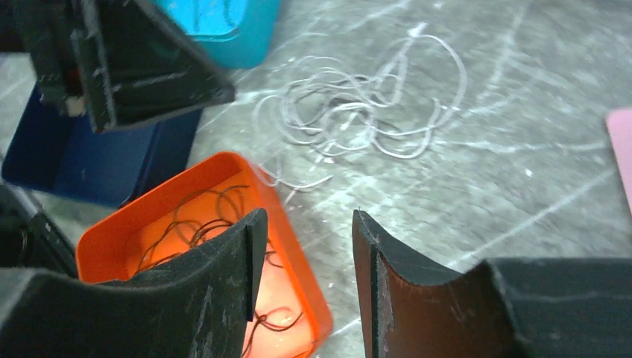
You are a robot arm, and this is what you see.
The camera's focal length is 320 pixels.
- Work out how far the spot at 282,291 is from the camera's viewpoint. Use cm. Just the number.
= 29.9
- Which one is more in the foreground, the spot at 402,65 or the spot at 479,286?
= spot at 479,286
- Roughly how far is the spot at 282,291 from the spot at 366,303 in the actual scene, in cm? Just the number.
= 21.4
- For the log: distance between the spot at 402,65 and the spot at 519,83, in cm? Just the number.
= 11.0
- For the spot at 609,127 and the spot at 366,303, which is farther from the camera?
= spot at 609,127
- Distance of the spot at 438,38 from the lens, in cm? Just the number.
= 32.8
